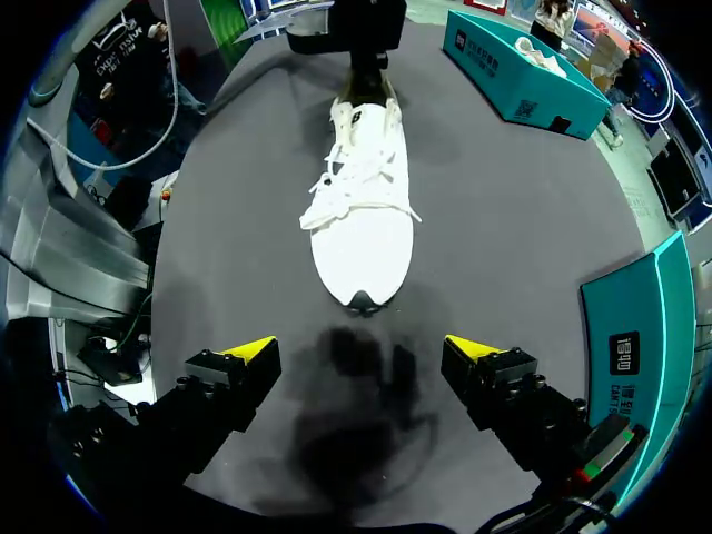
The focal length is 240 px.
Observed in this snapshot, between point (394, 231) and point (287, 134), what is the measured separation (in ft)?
0.88

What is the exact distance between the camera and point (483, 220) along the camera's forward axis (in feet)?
0.87

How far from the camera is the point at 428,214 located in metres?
0.27

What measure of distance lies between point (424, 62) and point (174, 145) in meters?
1.44

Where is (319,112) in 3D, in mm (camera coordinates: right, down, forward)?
(-70, -245, 348)

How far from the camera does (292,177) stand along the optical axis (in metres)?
0.30

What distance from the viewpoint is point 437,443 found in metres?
0.18

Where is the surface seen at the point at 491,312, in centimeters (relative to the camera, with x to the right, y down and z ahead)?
(14.5, 6.3, 22.9)

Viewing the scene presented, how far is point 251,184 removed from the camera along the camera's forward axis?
303 mm

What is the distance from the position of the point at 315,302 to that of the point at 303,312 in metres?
0.02

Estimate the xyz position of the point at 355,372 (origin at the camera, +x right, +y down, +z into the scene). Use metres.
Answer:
(-0.005, 0.118, 0.218)

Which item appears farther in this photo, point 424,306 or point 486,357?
point 424,306

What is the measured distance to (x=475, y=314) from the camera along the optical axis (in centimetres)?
22.9

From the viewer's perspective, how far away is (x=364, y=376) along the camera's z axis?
0.707ft

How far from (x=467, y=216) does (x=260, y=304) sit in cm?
26.7

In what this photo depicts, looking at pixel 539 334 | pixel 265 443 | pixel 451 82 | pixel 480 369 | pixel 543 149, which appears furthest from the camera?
pixel 451 82

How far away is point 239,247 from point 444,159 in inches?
11.81

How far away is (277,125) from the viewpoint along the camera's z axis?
1.131 feet

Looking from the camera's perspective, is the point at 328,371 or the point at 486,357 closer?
the point at 486,357

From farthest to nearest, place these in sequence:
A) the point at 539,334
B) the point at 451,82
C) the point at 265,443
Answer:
the point at 451,82, the point at 539,334, the point at 265,443

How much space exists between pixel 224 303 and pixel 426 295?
0.771ft

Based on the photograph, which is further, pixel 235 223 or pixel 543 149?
pixel 543 149

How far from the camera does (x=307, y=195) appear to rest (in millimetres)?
289
